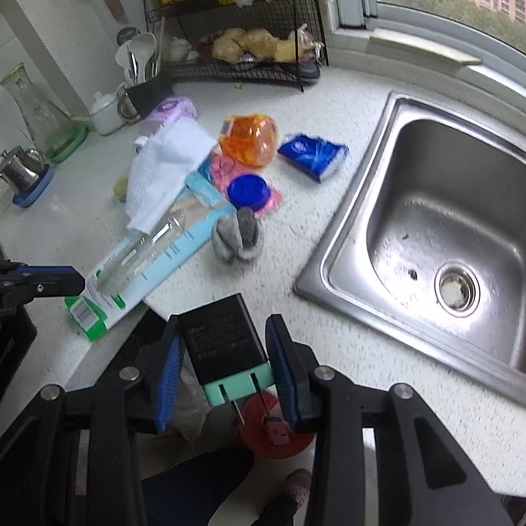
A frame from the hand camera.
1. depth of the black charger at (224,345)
10.5 cm
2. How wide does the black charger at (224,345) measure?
2.9 cm
